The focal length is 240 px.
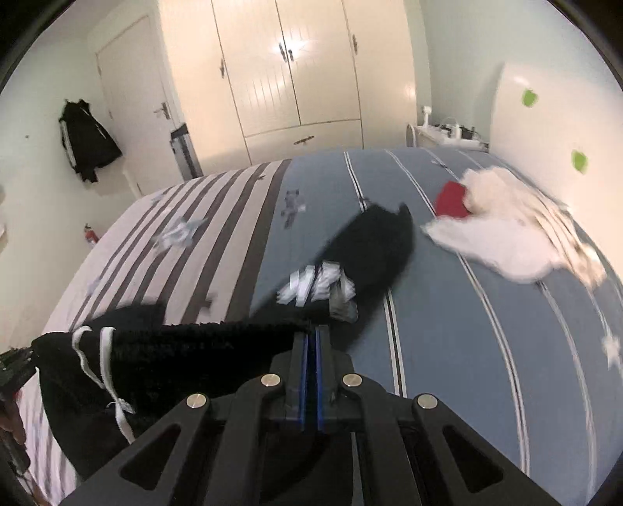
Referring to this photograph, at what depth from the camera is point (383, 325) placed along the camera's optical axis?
302 millimetres

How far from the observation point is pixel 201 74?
1.036 metres

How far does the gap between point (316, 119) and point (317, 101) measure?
0.120 m

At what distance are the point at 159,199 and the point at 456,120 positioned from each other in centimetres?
176.5

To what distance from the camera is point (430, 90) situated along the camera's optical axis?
55.34 inches

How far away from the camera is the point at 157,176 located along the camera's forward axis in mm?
2027

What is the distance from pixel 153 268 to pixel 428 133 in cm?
128.3

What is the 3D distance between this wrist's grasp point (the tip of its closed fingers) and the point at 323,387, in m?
0.057

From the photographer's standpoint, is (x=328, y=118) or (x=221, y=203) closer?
(x=221, y=203)

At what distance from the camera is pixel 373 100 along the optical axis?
1218 millimetres

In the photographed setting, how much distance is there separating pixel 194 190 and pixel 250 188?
25.4 cm

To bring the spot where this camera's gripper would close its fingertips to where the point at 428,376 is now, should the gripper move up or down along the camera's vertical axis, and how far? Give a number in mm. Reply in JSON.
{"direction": "down", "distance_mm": 94}

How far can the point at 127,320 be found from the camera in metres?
0.364

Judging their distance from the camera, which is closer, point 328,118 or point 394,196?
point 394,196

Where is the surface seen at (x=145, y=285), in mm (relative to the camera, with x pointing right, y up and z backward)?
(-362, -40, -432)

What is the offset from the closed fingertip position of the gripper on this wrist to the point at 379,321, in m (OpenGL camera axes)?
(0.088, -0.036, -0.179)

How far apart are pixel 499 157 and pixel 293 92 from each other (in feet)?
3.897

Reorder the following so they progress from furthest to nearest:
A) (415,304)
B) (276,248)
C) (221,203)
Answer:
(221,203) → (276,248) → (415,304)

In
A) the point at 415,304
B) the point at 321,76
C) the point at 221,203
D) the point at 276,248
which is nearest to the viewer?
the point at 415,304

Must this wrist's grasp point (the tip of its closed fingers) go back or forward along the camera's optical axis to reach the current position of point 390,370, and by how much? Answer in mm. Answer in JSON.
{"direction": "forward", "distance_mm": 128}

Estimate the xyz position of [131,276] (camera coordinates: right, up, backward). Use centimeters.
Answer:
(-43.9, -2.4, -46.1)

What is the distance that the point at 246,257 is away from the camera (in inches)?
17.19

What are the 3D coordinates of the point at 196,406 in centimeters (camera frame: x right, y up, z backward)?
(-3.5, -4.2, -5.8)

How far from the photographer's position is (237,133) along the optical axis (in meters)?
1.351

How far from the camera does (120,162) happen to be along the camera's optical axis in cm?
185.7

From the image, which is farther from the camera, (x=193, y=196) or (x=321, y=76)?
(x=321, y=76)

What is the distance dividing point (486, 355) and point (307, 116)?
4.995ft
